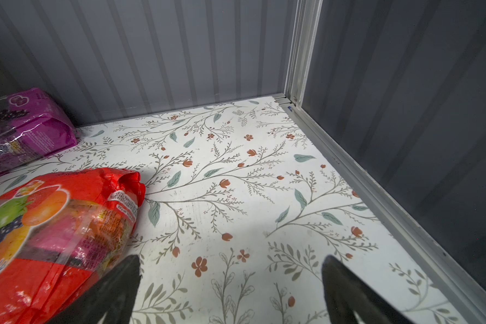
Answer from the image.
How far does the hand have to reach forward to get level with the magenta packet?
Roughly 224 millimeters.
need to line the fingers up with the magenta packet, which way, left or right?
Left.
